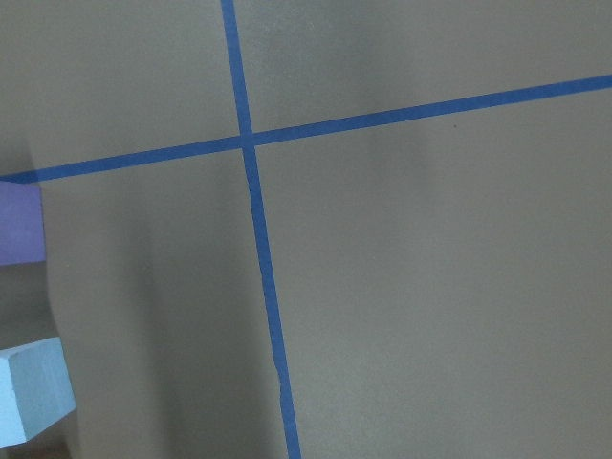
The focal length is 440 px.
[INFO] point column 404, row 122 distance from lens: 351 millimeters.
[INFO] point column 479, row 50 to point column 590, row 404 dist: 292 millimeters.
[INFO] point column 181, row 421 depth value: 354 millimeters.
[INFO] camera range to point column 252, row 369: 353 millimeters.
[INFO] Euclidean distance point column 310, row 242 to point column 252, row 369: 112 millimeters.
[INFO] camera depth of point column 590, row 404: 344 millimeters.
